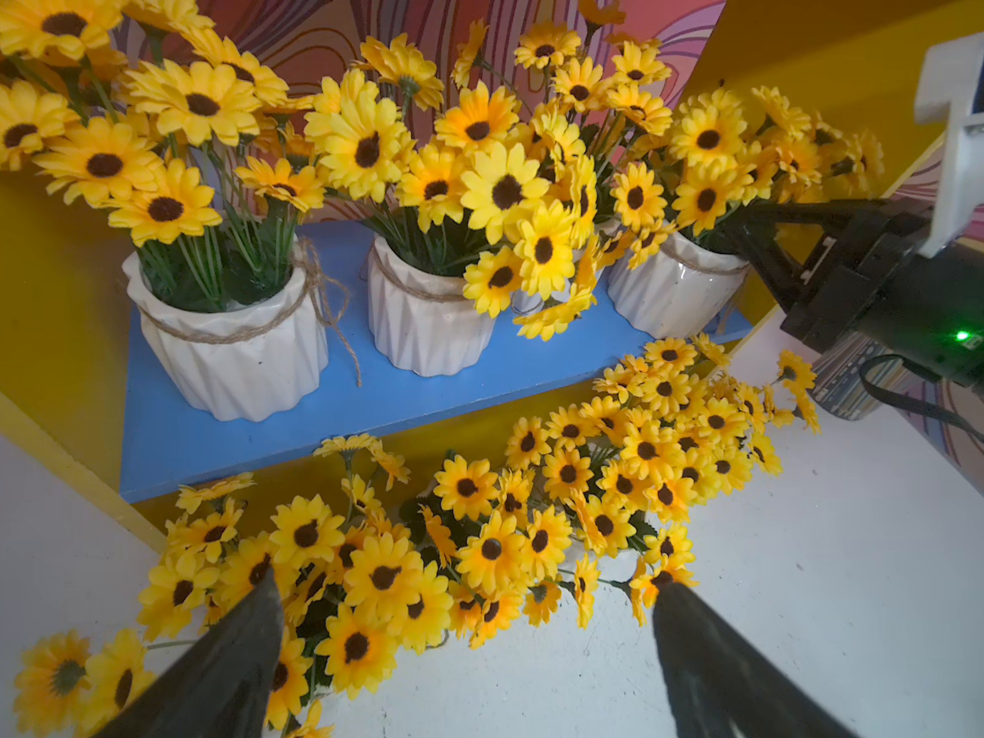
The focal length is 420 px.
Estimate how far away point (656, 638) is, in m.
0.095
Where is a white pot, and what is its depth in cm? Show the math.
Position in the image: (432, 336)
Endpoints: (369, 291), (482, 350)
Size in the image = √((482 − 369)² + (350 − 291)²) = 127 px
Real size ≈ 8.3 cm
Depth = focal length × real size / size in the image = 420 × 8.3 / 127 = 27.4 cm
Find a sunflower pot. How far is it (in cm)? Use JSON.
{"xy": [673, 292], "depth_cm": 32.3}
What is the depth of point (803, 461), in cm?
49.0
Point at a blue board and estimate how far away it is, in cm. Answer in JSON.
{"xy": [178, 445], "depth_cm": 23.5}
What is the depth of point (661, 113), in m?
0.230
